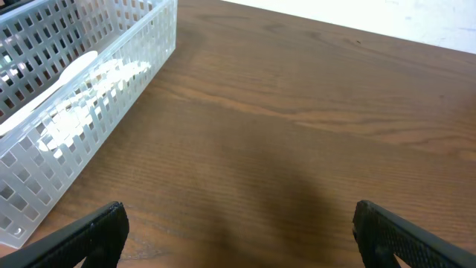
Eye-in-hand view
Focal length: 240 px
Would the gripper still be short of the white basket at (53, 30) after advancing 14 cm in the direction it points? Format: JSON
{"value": true}
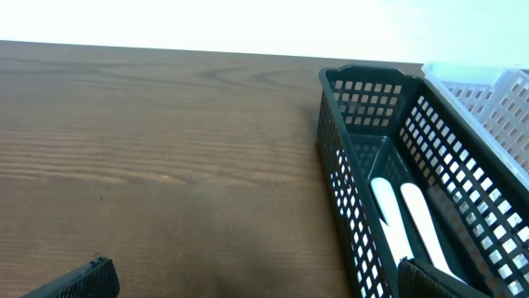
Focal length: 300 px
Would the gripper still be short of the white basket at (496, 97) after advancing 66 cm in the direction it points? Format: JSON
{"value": false}
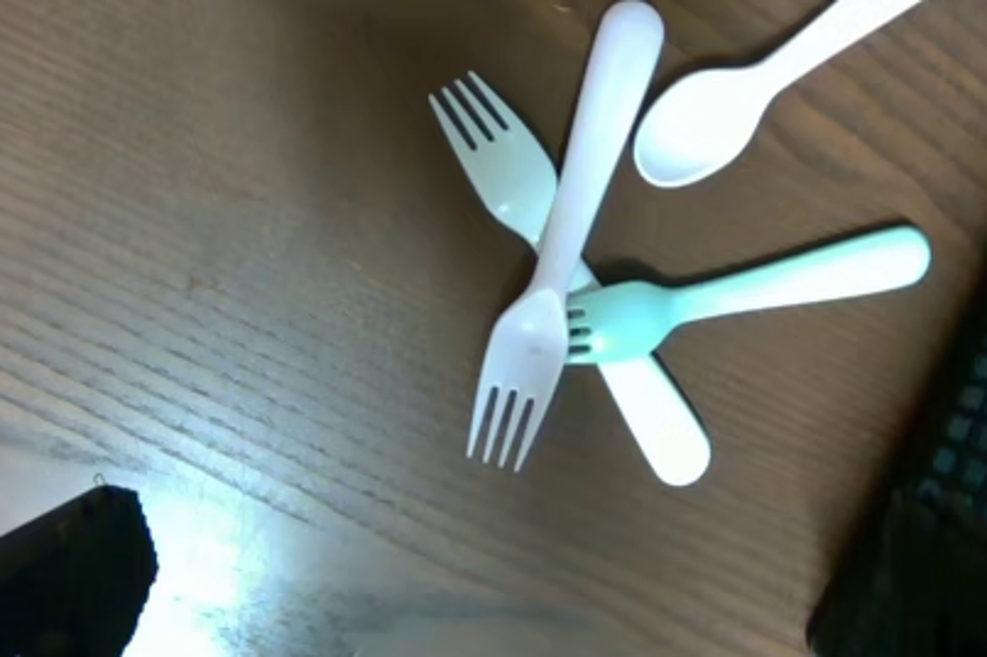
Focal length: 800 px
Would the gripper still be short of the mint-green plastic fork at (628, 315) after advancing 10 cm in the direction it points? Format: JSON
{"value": true}
